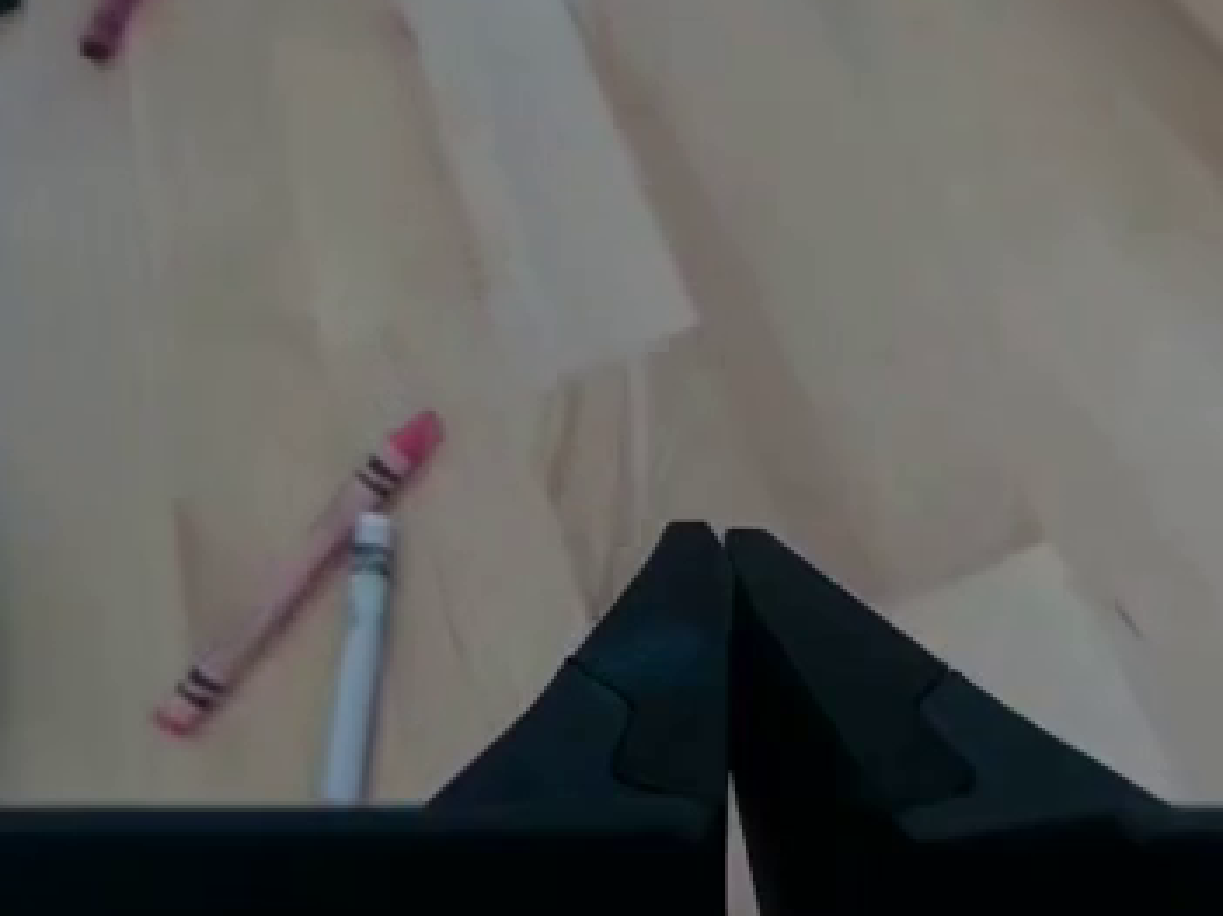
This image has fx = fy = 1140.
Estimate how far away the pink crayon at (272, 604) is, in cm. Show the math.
True span: about 9.2 cm
Opposite edges: (166, 730), (434, 414)
Apparent span = sqrt((434 - 166)^2 + (730 - 414)^2) = 414 px
Depth = focal length * true span / apparent span = 1140 * 9.2 / 414 = 25.3 cm
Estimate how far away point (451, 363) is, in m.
0.282
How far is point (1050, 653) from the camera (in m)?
0.215
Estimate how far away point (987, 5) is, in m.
0.291
